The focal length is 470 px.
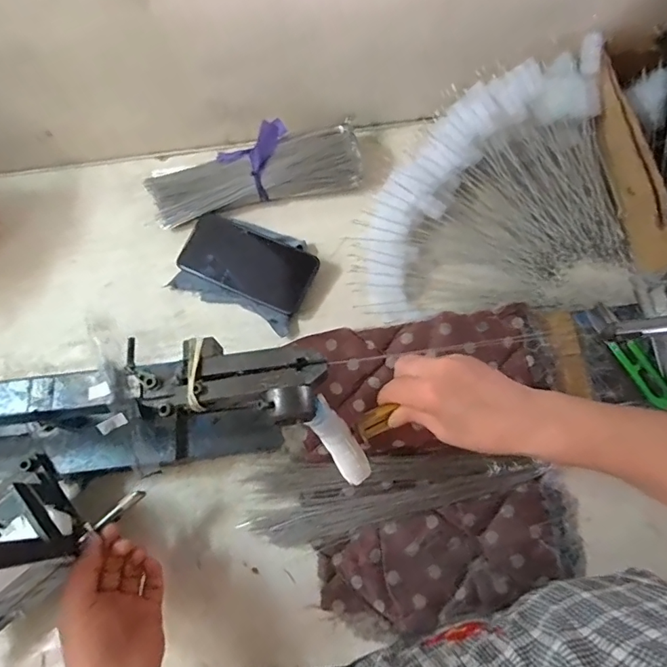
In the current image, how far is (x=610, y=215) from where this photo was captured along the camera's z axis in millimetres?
538

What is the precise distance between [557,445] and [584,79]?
439 mm

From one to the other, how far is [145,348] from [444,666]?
428 mm

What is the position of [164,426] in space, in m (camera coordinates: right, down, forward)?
(-0.166, 0.091, 0.457)

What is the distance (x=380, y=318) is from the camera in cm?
53.2

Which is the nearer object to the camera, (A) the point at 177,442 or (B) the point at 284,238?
(A) the point at 177,442

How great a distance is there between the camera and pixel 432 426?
36.7 cm

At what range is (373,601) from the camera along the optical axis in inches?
17.06

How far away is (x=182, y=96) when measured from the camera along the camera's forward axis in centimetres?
54.9

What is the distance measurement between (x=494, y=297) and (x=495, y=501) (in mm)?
220

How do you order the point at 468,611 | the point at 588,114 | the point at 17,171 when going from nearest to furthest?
the point at 468,611, the point at 588,114, the point at 17,171

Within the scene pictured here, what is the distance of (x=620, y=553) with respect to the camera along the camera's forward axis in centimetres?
44.2

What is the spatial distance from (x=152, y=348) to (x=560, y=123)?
54.1 cm

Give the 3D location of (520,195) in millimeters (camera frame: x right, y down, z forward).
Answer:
(220, -163, 551)

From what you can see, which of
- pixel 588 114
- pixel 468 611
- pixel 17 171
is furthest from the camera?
pixel 17 171

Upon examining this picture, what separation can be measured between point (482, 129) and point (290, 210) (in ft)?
0.803

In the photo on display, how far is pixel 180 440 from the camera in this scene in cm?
45.7

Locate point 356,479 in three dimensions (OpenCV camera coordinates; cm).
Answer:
(2.0, 13.0, 41.5)

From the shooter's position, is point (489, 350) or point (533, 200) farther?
point (533, 200)

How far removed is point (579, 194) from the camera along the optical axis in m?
0.541

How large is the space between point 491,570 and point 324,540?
158 millimetres

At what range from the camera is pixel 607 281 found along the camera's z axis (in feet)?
1.763

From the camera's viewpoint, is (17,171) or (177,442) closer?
(177,442)
